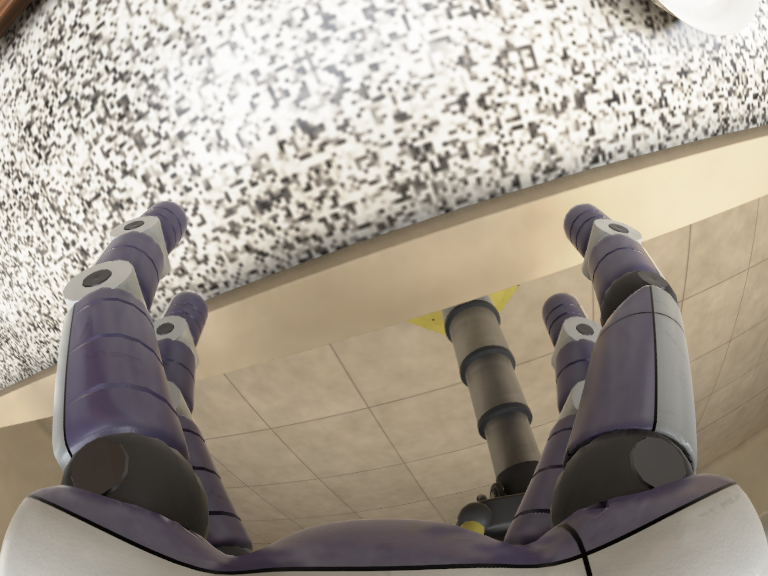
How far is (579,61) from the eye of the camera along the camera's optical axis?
226mm

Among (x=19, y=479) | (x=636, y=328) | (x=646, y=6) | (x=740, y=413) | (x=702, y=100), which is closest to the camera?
(x=636, y=328)

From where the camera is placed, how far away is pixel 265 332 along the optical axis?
0.318 meters

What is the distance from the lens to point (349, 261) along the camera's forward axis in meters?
0.284

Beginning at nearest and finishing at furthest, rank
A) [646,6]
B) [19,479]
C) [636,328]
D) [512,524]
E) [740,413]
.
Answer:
[636,328], [512,524], [646,6], [19,479], [740,413]

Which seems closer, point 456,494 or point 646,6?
point 646,6

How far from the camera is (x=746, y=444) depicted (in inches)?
105.87

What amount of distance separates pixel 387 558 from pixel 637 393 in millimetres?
60

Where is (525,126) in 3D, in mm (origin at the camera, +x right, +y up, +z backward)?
(110, 126, -257)

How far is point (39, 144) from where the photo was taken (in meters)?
0.235

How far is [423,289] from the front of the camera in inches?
11.72

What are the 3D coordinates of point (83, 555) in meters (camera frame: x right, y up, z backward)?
(-0.038, -0.034, -0.027)

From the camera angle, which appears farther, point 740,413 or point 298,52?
point 740,413

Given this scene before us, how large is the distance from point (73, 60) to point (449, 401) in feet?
6.285

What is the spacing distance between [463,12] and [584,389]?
258mm

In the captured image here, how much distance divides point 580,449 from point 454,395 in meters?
1.852

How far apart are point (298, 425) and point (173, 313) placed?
192.4cm

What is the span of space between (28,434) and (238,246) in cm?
359.7

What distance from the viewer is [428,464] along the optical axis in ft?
7.097

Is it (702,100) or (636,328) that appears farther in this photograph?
(702,100)

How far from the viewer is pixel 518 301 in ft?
4.988

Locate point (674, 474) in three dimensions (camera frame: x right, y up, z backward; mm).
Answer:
(50, -32, -44)

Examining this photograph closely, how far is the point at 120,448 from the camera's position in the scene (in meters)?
0.048
